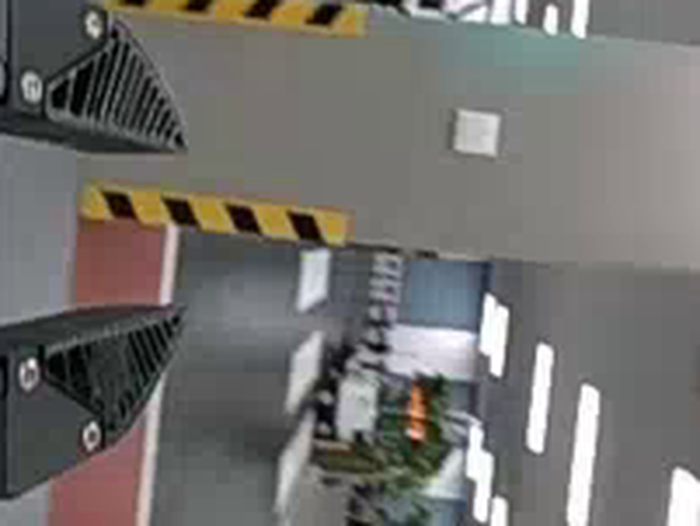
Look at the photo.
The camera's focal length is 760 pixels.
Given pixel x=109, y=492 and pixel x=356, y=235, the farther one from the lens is pixel x=109, y=492.
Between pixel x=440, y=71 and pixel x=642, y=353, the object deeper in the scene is pixel x=642, y=353.
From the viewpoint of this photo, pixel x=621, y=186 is 2.2 m away.
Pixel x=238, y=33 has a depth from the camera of 2.3 m.
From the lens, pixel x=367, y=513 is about 11.8 m away.
